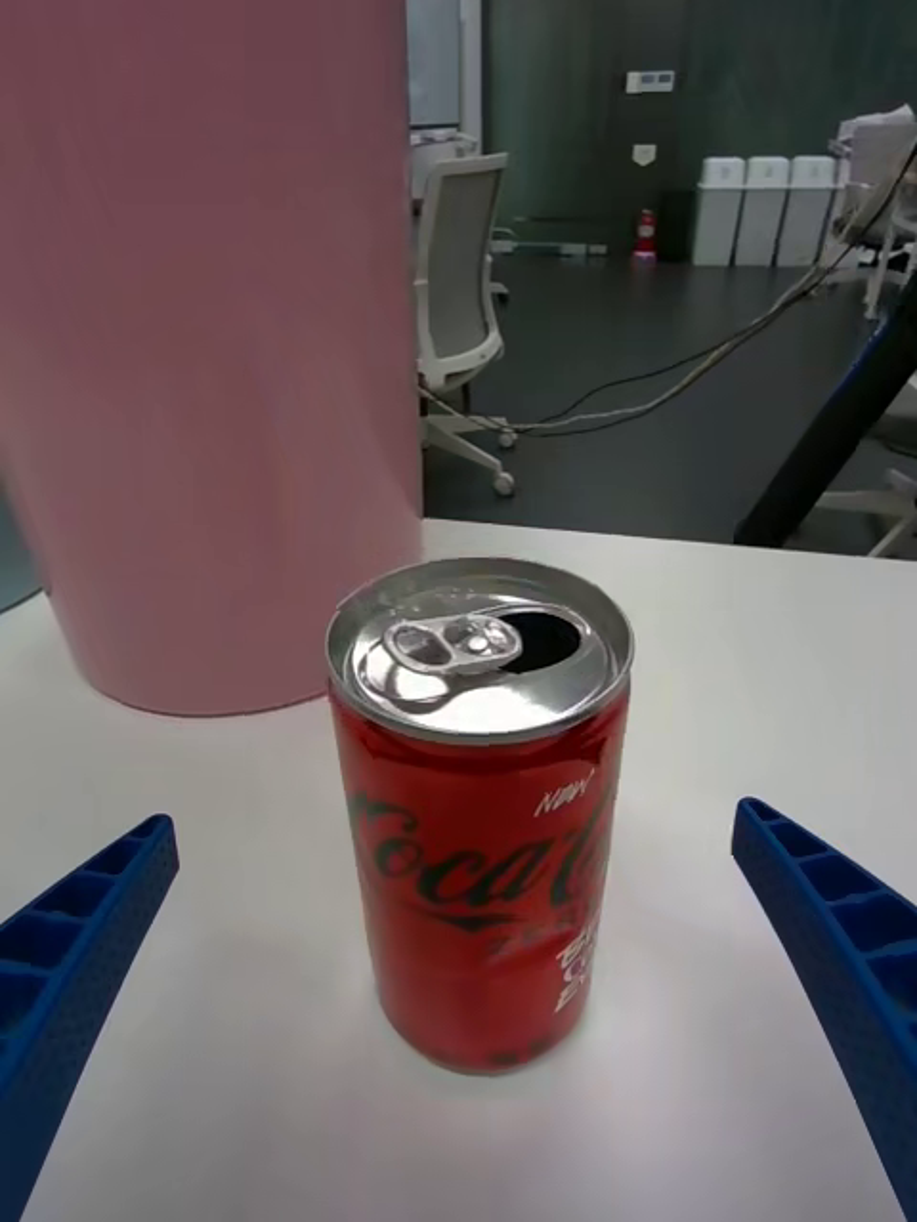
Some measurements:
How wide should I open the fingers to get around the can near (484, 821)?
about 4.7cm
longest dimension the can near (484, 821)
about 11.1cm
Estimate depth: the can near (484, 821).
about 11.6cm
